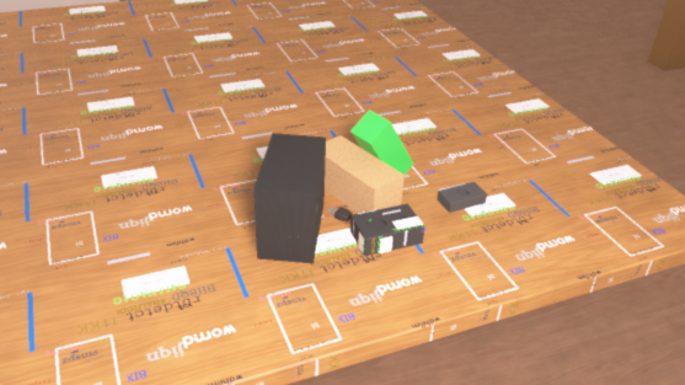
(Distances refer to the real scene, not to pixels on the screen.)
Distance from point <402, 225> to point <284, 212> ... 16 cm
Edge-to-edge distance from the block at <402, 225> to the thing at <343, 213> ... 2 cm
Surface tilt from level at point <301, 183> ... 0°
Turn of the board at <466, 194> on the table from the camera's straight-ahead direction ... 63°
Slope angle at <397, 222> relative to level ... 1°
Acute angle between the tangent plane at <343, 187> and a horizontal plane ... 90°
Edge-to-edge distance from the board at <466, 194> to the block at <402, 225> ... 6 cm
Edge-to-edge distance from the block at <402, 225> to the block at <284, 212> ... 4 cm
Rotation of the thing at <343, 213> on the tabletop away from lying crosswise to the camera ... 30°
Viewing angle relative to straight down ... 54°
